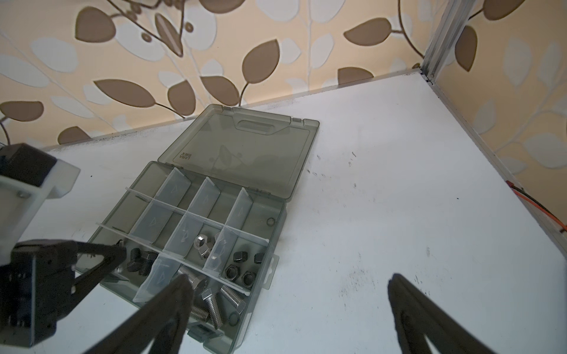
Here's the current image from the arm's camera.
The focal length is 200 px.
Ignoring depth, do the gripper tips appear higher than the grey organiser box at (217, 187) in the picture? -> no
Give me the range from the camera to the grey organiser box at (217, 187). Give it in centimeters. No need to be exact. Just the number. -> 38
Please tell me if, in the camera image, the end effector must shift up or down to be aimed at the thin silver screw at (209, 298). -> down
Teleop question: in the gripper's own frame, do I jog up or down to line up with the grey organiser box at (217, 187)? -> down
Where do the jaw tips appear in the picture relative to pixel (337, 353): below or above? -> above
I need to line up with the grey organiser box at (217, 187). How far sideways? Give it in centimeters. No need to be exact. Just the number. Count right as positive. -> -14
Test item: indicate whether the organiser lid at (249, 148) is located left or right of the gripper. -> left
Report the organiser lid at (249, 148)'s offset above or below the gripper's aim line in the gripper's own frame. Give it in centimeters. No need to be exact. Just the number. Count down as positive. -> 7
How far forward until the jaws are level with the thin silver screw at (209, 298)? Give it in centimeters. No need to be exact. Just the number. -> 12
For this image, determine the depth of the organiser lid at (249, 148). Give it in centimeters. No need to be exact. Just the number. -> 44
